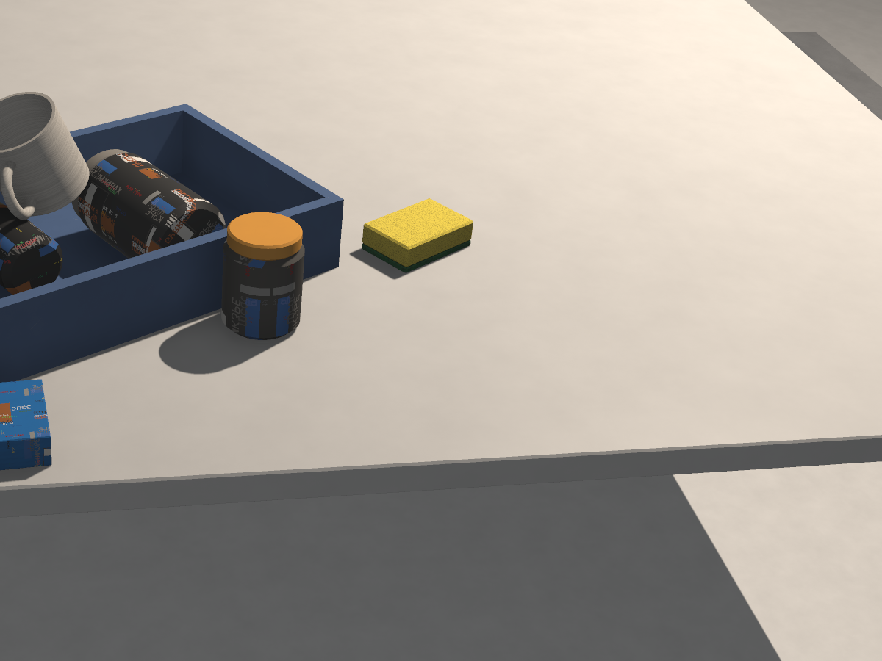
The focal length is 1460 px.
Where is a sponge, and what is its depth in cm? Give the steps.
Position in the image: (417, 235)
Opposite edges: (370, 254), (465, 216)
Apparent size = √((465 - 370)² + (254 - 216)²) = 102 px
Physical size ≈ 10.8 cm
Distance from the camera = focal length · physical size / apparent size = 1460 · 10.8 / 102 = 154.6 cm
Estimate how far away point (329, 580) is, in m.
2.185
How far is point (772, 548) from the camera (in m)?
2.359
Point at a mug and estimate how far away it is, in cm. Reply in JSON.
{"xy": [39, 161], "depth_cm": 131.3}
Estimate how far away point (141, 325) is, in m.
1.293
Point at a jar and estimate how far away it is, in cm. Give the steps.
Position in the image: (141, 205)
Opposite edges: (118, 250), (168, 175)
Apparent size = √((168 - 118)² + (250 - 175)²) = 90 px
Physical size ≈ 8.4 cm
Distance from the camera = focal length · physical size / apparent size = 1460 · 8.4 / 90 = 136.3 cm
